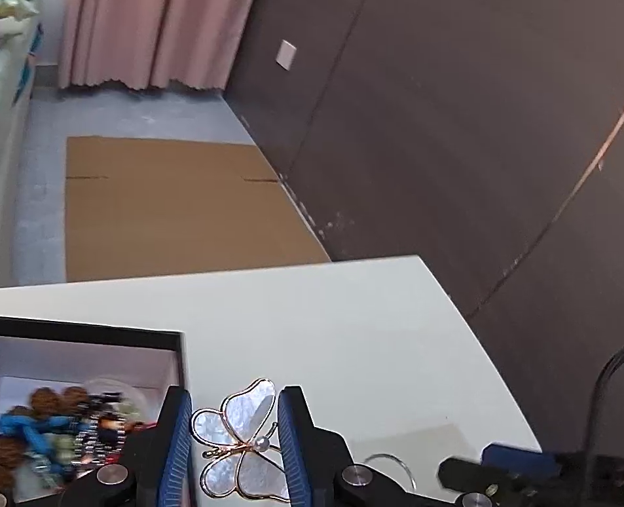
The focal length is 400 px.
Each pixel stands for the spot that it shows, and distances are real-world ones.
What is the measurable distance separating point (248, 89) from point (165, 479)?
5.362ft

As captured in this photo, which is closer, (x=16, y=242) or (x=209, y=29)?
(x=16, y=242)

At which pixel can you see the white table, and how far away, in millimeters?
[359,323], 336 millimeters

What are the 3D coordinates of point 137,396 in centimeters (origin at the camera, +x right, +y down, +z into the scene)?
(-9.5, 7.9, 19.8)

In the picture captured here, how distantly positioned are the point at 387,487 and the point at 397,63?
3.287 feet

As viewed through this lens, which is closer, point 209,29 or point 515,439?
point 515,439

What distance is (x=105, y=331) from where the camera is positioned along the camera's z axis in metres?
0.174

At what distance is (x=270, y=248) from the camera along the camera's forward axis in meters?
1.079

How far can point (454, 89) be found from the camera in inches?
30.85

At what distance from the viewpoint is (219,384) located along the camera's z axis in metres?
0.241

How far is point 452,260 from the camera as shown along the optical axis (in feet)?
2.685

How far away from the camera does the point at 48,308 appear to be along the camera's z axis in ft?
0.727

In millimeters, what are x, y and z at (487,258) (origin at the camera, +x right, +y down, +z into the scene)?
(349, 2, 746)

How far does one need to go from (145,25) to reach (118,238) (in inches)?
35.25

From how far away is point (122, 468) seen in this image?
68 millimetres

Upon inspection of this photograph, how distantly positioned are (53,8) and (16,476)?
1.562 metres

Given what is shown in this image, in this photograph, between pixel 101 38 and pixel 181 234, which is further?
pixel 101 38

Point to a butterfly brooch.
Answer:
(240, 448)

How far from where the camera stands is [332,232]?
1.141m
